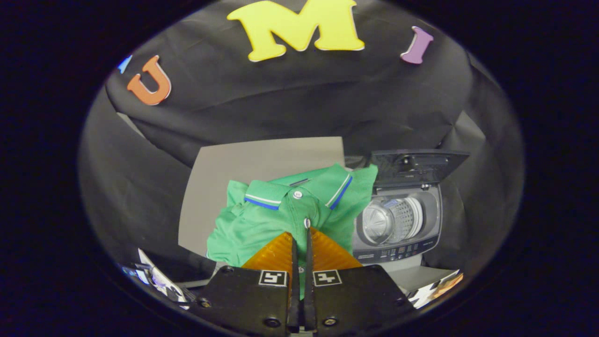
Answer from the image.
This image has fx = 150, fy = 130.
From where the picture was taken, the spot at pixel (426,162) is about 0.286m away.
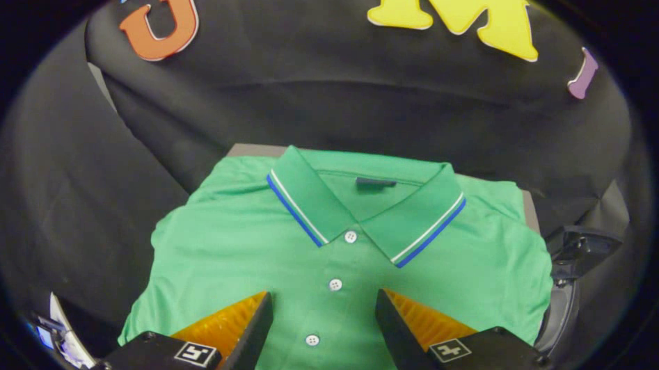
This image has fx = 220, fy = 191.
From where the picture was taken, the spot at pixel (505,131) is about 0.461m away.
